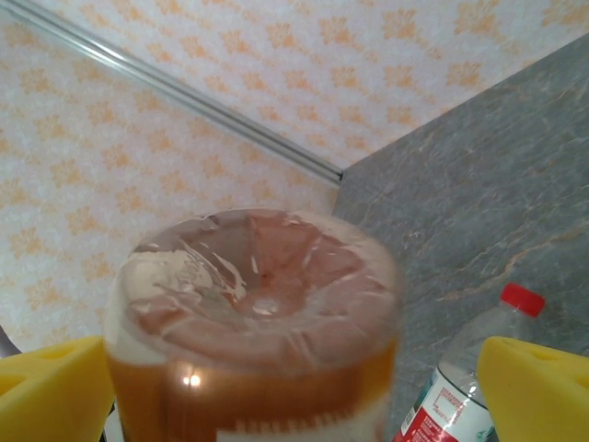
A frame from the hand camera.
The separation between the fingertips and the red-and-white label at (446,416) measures 278 millimetres.
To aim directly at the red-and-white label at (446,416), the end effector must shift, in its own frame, down.
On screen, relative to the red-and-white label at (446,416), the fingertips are higher.
